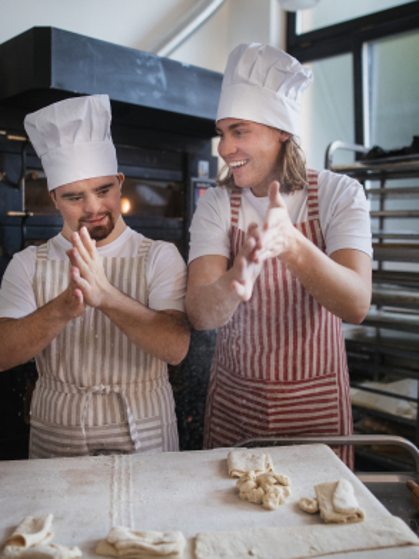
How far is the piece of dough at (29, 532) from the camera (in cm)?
89.8
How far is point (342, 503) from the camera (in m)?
0.97
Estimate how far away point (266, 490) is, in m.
1.03
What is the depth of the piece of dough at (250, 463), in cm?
113.4
